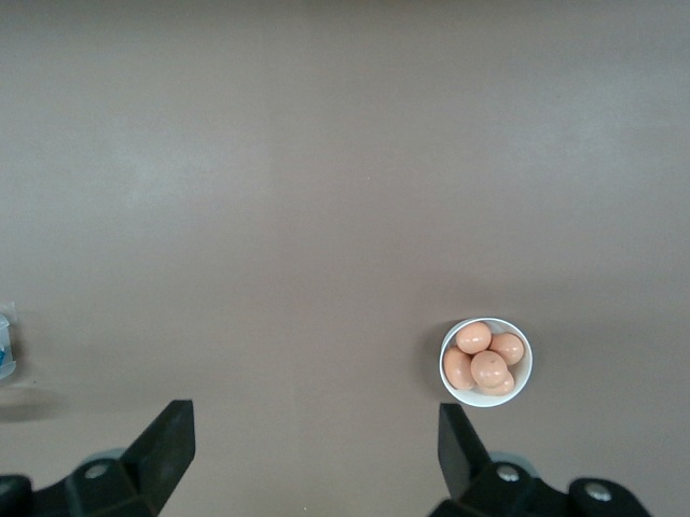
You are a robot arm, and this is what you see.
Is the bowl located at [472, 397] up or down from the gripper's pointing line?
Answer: down
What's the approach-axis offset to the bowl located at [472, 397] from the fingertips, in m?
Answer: 0.353
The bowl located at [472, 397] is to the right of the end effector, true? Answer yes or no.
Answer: yes
